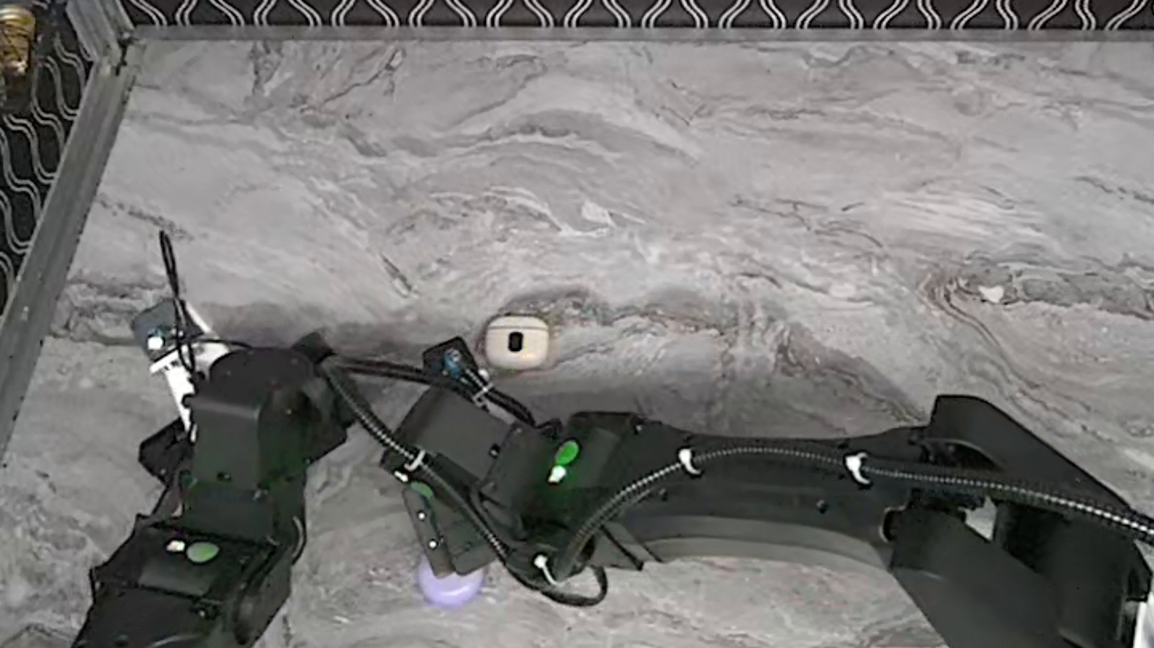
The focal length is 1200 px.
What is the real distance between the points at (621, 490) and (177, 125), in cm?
70.4
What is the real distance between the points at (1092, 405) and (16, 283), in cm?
95.2
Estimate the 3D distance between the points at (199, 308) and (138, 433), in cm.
11.8
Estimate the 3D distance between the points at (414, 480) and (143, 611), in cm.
16.2
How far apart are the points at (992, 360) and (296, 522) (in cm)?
58.6
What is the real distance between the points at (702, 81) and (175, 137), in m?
0.513
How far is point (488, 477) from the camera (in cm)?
69.1
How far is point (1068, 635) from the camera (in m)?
0.520
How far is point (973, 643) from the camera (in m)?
0.505
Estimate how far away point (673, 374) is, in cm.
99.4
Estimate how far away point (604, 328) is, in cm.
101.5
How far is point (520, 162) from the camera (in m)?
1.130
